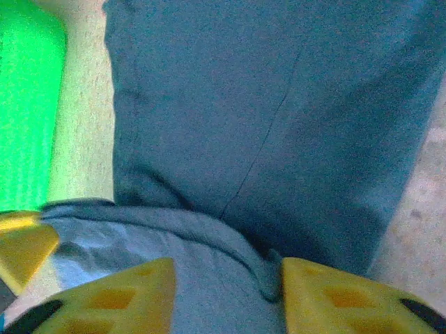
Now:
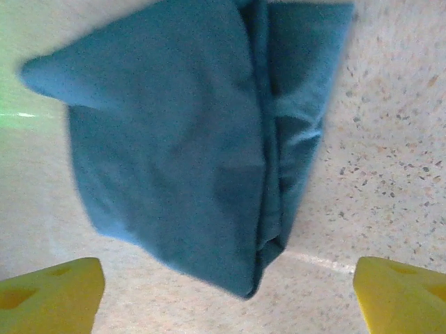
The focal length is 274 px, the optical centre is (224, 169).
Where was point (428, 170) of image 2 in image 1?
out of view
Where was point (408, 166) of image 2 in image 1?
out of view
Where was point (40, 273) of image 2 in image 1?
on the gripper
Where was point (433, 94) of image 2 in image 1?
out of view
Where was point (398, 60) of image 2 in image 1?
out of view
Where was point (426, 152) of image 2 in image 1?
out of view
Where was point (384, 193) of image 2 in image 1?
out of view
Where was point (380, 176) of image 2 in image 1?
out of view
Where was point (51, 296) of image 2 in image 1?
on the gripper
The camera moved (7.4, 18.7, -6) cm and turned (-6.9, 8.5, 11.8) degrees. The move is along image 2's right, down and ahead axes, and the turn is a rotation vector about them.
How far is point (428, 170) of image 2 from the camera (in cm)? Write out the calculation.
Same point in image 1: out of view, so can't triangulate
Estimated depth ≈ 16.4 cm
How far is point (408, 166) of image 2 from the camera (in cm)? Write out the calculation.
Same point in image 1: out of view, so can't triangulate
Estimated depth ≈ 16.9 cm
